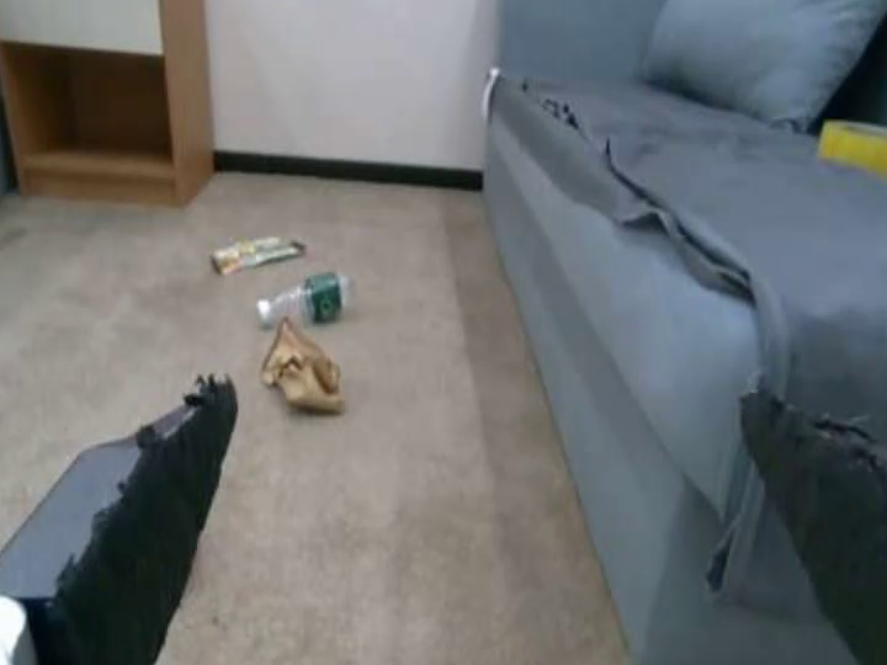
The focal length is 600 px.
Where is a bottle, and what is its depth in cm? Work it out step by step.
Location: (320, 296)
Endpoints: (258, 307), (350, 294)
Apparent size = sqrt((350 - 258)**2 + (307 - 294)**2) = 93 px
Physical size ~ 16.6 cm
Distance = focal length * physical size / apparent size = 600 * 16.6 / 93 = 107.1 cm
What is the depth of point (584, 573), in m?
0.698
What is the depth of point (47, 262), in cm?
121.2
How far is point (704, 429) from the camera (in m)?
0.459
